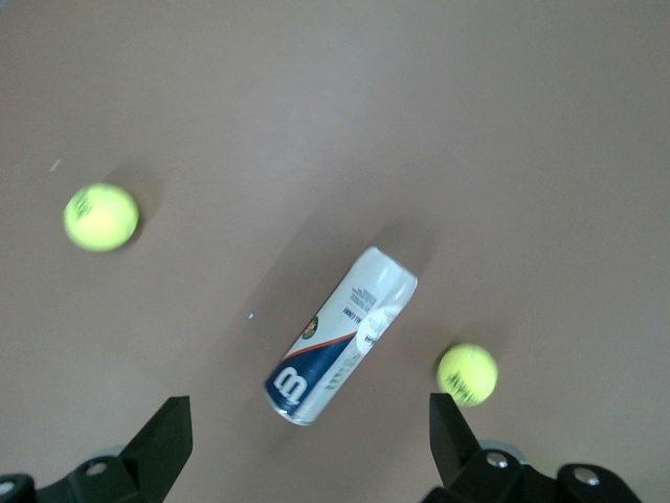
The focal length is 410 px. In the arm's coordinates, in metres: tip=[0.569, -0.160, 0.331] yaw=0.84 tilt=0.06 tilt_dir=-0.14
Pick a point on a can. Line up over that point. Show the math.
Can: pixel (378, 287)
Where the gripper would land: (317, 257)
Error right in the picture ≈ 0.065 m
Error up in the picture ≈ -0.023 m
Picture right, in the arm's axes = (cos(yaw), sin(yaw)) = (cos(0.84), sin(0.84)) = (0.667, 0.745)
Picture up, in the arm's axes = (-sin(yaw), cos(yaw)) = (-0.745, 0.667)
Move = error right * picture right + error up * picture up = 0.065 * (0.667, 0.745) + (-0.023) * (-0.745, 0.667) = (0.060, 0.033) m
Target = tip + move = (0.569, -0.160) + (0.060, 0.033) = (0.629, -0.127) m
Length of the move = sqrt(0.060^2 + 0.033^2) = 0.068 m
Lined up before the move (within 0.02 m)? 0.068 >= 0.02, so no
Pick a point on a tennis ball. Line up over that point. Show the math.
Tennis ball: pixel (101, 215)
Where the gripper would land: (317, 257)
Error right in the picture ≈ -0.223 m
Error up in the picture ≈ 0.060 m
Picture right, in the arm's axes = (cos(yaw), sin(yaw)) = (cos(0.84), sin(0.84)) = (0.667, 0.745)
Picture up, in the arm's axes = (-sin(yaw), cos(yaw)) = (-0.745, 0.667)
Move = error right * picture right + error up * picture up = -0.223 * (0.667, 0.745) + 0.060 * (-0.745, 0.667) = (-0.193, -0.126) m
Target = tip + move = (0.569, -0.160) + (-0.193, -0.126) = (0.376, -0.286) m
Length of the move = sqrt((-0.193)^2 + (-0.126)^2) = 0.230 m
Lined up before the move (within 0.02 m)? 0.230 >= 0.02, so no
